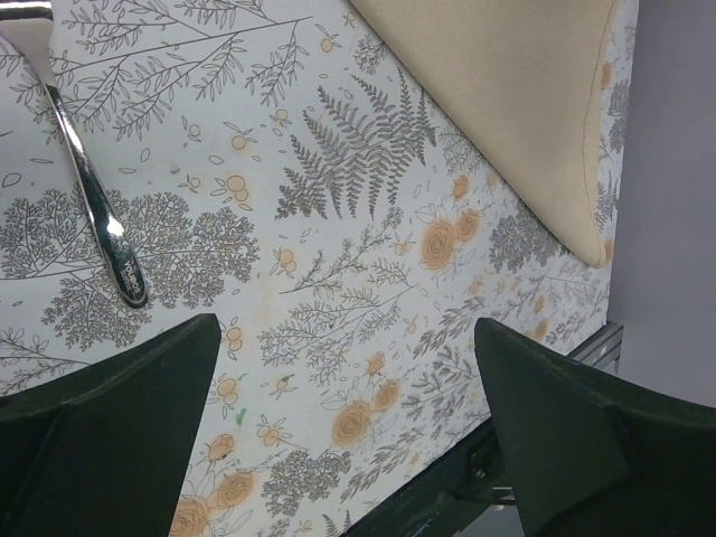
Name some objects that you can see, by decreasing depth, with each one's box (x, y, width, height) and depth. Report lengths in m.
- beige cushion: [352, 0, 266, 266], 0.408 m
- silver metal fork: [0, 0, 148, 309], 0.188 m

